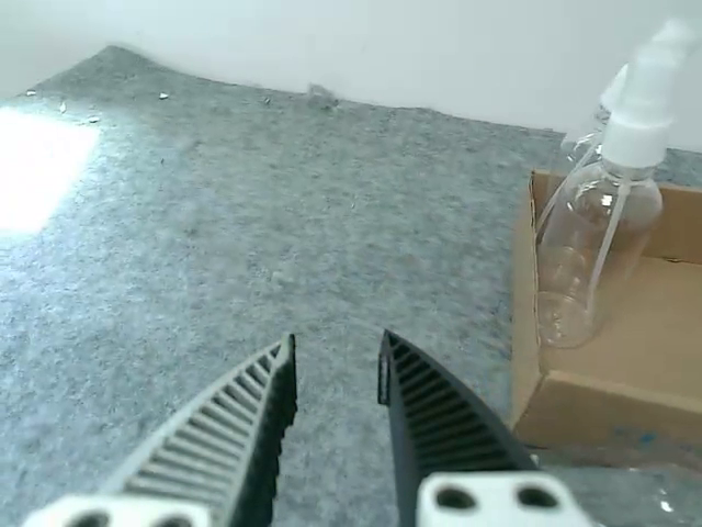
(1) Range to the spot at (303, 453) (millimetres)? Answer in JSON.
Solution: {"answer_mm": 249}
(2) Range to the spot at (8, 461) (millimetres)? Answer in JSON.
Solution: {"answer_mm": 247}
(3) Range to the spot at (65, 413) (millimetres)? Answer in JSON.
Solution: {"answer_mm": 266}
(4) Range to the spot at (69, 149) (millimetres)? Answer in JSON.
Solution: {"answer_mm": 437}
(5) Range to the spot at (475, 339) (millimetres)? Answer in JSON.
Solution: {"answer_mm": 309}
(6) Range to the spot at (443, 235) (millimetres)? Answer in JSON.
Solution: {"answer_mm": 375}
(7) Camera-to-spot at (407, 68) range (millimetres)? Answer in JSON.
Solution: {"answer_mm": 521}
